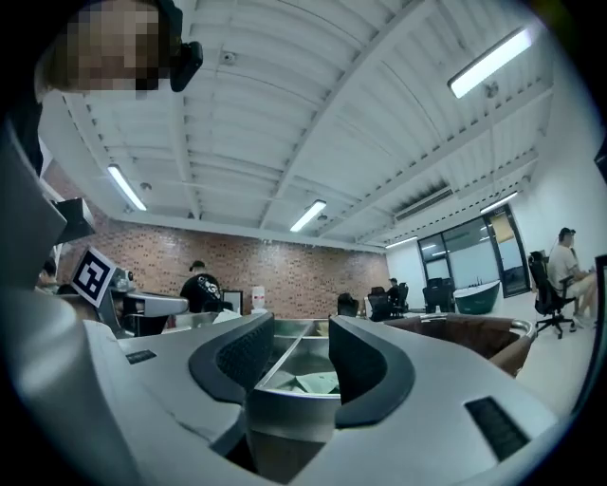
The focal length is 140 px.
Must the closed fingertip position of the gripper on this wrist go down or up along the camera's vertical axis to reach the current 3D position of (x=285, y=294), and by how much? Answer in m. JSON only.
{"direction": "down", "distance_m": 1.406}

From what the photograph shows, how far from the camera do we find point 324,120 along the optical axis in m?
1.42

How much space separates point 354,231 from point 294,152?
385.8 cm

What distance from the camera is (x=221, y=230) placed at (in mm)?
3911

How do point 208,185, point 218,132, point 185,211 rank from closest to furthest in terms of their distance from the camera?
1. point 218,132
2. point 208,185
3. point 185,211

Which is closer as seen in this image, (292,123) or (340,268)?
(292,123)

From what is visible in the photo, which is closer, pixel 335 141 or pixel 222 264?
pixel 335 141

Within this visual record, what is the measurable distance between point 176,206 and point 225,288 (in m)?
2.62

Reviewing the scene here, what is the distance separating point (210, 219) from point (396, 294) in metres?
6.83

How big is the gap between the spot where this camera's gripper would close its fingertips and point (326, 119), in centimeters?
211.6

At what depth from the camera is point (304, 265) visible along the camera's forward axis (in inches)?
188.78

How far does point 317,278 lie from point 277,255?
1.60 m

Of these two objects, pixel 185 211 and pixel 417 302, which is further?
pixel 417 302

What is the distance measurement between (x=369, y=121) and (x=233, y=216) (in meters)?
3.94

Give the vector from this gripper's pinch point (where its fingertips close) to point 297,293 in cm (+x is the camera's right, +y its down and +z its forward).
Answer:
(-2.3, 143.7, 427.3)

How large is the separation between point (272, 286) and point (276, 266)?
61.8 cm

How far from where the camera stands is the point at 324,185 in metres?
2.95

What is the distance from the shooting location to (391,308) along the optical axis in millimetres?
3799

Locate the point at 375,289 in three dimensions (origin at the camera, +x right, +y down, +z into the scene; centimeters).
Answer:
(232.2, 128.9, 394.0)

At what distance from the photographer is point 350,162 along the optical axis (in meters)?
2.35

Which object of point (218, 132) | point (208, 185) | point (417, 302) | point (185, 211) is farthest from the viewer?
point (417, 302)

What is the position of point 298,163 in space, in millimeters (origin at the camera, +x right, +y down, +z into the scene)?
(0, -1331, 2120)

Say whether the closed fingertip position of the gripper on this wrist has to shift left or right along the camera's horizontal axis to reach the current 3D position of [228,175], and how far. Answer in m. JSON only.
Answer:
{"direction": "left", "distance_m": 1.377}

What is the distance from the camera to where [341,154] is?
217.4cm

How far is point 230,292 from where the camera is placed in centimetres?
252.8

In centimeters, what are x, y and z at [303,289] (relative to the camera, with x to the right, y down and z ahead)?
(18.4, 138.0, 452.6)

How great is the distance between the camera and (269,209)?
3.43 metres
